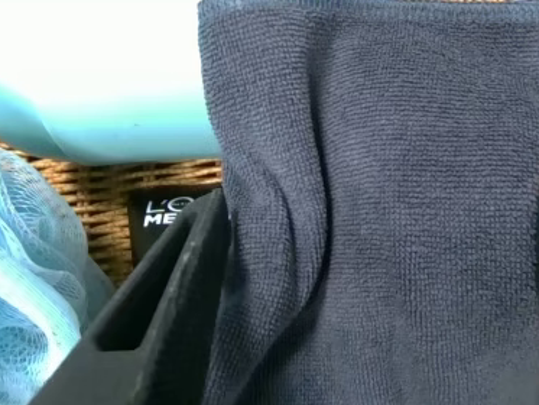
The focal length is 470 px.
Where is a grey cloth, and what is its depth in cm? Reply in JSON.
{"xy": [389, 100], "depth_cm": 11.1}
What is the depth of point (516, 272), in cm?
11.9
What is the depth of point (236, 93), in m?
0.110
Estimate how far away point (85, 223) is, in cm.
19.5
